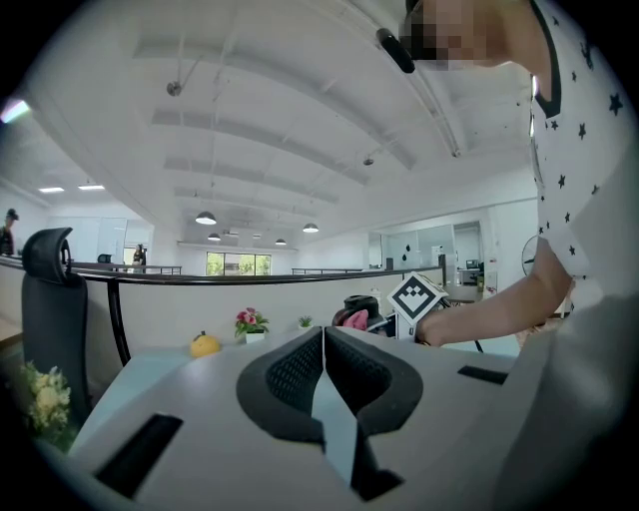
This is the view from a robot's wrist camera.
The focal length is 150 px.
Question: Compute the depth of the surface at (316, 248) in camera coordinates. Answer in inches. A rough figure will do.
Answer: Approximately 243 in.

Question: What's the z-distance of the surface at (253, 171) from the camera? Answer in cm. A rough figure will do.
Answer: Looks like 374 cm.

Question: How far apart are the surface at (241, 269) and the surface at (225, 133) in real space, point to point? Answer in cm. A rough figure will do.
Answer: Straight line: 458 cm.

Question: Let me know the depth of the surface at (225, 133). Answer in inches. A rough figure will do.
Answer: I'd estimate 85 in.

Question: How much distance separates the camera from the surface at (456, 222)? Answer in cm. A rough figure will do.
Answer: It's about 382 cm away.

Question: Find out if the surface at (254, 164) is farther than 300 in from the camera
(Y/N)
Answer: N

